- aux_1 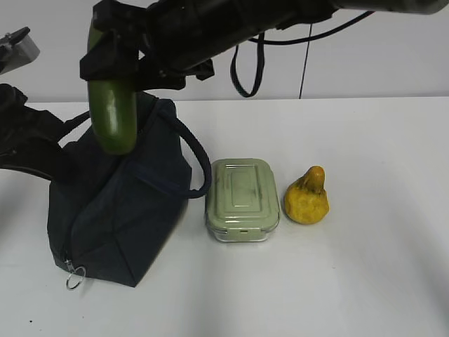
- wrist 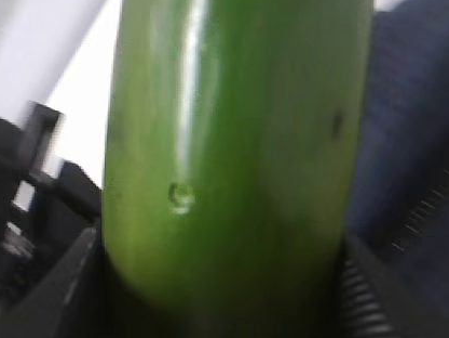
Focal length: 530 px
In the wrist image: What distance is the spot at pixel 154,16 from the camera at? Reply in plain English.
The camera sees the spot at pixel 154,16 at a depth of 3.2 in.
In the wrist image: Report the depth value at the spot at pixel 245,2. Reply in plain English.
The distance from the camera to the spot at pixel 245,2 comes out to 3.0 in.
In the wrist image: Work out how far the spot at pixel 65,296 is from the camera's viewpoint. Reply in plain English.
In camera coordinates, the spot at pixel 65,296 has a depth of 3.5 in.
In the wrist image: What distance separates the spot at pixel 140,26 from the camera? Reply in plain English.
From the lens, the spot at pixel 140,26 is about 3.3 in away.
